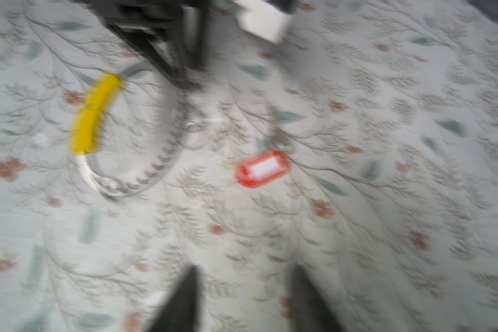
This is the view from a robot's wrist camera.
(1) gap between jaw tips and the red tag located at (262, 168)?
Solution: Approximately 4.7 inches.
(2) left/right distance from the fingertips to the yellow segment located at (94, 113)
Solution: I'd say 5.4 inches left.
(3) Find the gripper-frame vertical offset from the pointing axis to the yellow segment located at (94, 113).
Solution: Target offset 0.7 inches up.
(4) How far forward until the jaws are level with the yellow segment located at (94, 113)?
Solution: About 5.5 inches along the axis.
